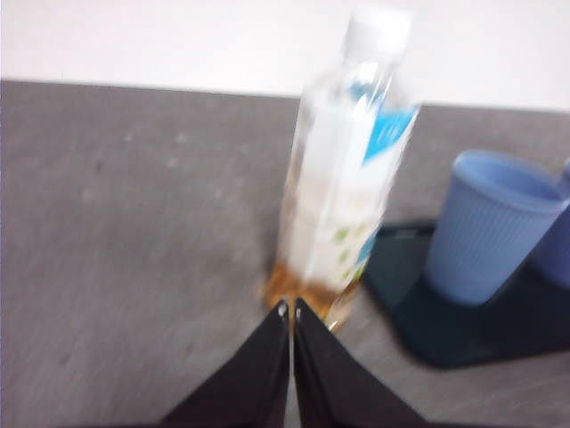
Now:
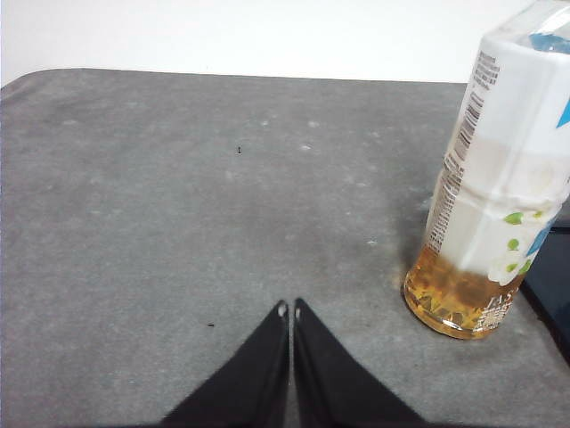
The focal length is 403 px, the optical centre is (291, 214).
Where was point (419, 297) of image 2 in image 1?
hidden
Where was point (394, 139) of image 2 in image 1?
[260, 153]
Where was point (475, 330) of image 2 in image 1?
hidden
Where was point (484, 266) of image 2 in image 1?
[324, 275]
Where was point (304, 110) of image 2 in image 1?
[171, 123]
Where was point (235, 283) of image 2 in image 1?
[92, 312]
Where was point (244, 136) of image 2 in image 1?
[105, 152]
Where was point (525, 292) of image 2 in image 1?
[365, 291]
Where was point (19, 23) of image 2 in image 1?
out of view
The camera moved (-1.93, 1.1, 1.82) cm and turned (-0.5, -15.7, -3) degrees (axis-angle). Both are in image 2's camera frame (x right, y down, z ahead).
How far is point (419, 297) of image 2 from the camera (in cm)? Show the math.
Match in image 1: hidden, so can't triangulate
Estimated depth ≈ 26.2 cm
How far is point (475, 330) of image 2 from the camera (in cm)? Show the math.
Match in image 1: hidden, so can't triangulate
Estimated depth ≈ 24.7 cm
